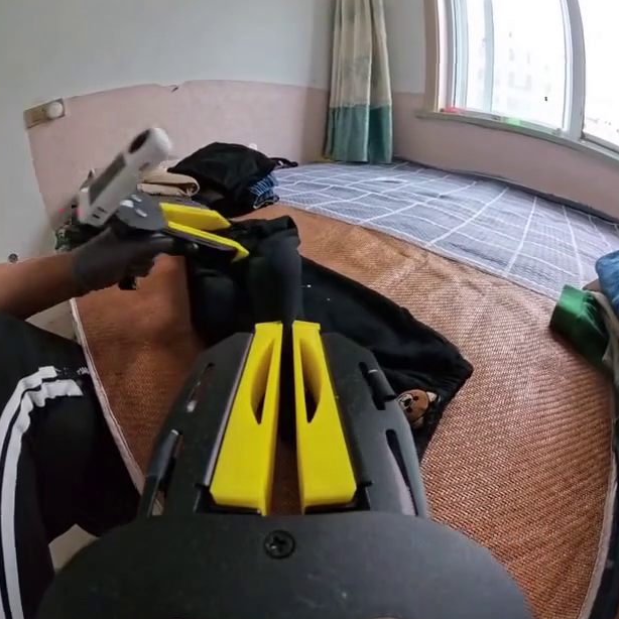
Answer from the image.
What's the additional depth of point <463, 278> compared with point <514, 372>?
8.4 in.

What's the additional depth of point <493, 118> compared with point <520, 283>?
37.3 in.

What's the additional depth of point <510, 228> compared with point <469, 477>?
24.6 in.

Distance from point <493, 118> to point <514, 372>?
81.5 in.

